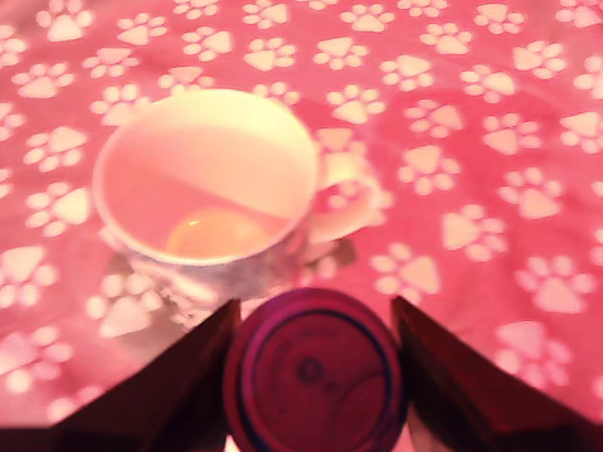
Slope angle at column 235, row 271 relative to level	87 degrees
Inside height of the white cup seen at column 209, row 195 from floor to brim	0.072 m
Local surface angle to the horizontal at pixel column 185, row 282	87 degrees
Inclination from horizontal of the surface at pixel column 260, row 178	83 degrees
